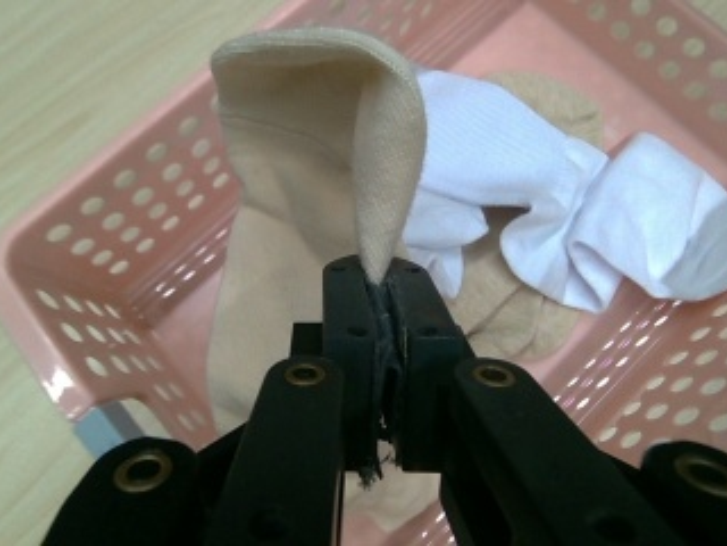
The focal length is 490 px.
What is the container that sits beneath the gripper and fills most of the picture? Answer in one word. Basket
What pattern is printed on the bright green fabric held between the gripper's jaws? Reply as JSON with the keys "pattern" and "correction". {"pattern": null, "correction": "The fabric held in the jaws is plain beige, not bright green, and has no printed pattern."}
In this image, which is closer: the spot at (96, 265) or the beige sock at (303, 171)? The beige sock at (303, 171).
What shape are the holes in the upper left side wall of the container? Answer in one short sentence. The holes are round.
